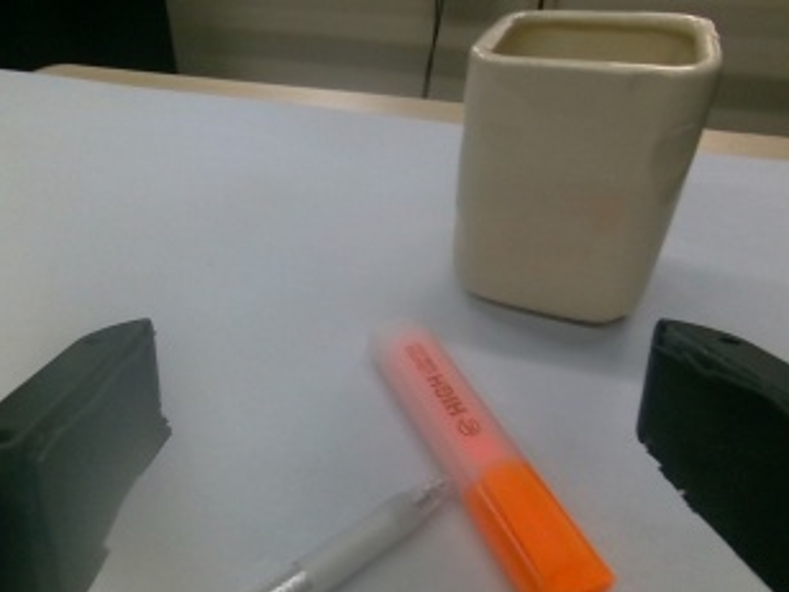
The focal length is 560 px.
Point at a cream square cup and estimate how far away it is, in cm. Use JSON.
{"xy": [580, 160], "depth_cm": 19.1}
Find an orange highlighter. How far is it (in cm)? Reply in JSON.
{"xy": [490, 477], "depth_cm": 17.1}
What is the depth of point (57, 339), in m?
0.251
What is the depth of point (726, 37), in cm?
122.8
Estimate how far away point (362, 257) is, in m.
0.289
